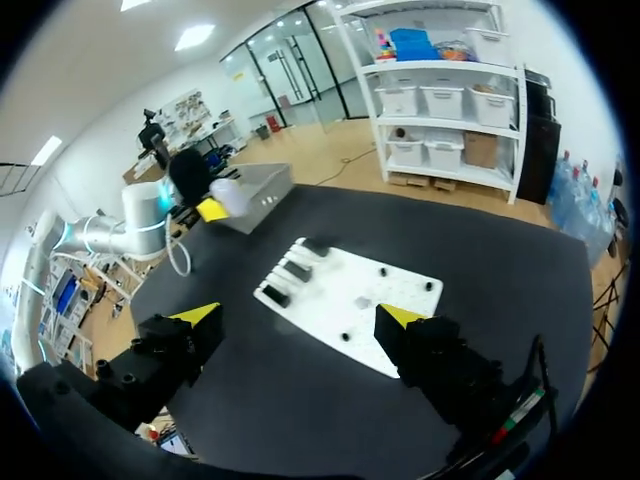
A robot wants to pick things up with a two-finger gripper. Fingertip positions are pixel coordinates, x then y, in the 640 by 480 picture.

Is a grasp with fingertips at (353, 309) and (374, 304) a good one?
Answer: Yes

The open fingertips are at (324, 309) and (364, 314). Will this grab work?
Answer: No

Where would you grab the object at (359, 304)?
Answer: [[347, 317], [377, 292]]

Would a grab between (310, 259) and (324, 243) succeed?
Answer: Yes

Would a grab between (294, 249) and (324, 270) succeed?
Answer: No

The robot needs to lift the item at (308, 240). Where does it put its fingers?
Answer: [[297, 259], [331, 241]]

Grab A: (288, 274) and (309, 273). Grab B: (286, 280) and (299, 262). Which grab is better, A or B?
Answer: B

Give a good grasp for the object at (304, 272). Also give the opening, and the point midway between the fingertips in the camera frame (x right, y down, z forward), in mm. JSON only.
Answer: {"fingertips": [[292, 283], [304, 264]], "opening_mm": 43, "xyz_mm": [-15, 74, 379]}

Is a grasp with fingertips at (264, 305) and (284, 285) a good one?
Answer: Yes

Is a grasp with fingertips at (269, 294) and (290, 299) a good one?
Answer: No

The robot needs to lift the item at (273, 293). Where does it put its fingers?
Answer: [[271, 307], [286, 290]]

